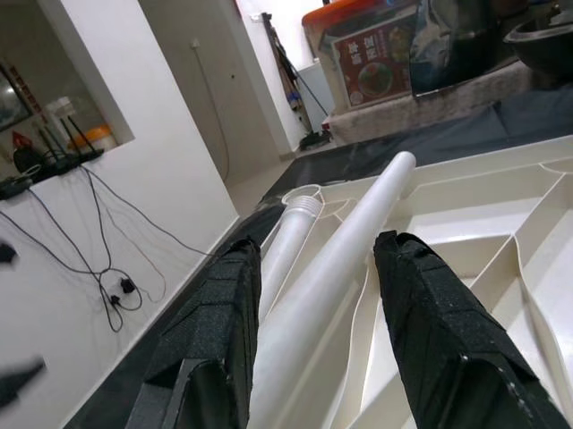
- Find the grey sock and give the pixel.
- No grey sock in view, so I can't say.
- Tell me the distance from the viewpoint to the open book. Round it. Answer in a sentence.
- There isn't an open book in this view.
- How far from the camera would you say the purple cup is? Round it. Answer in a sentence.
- I can't answer that: there isn't a purple cup in the photo.
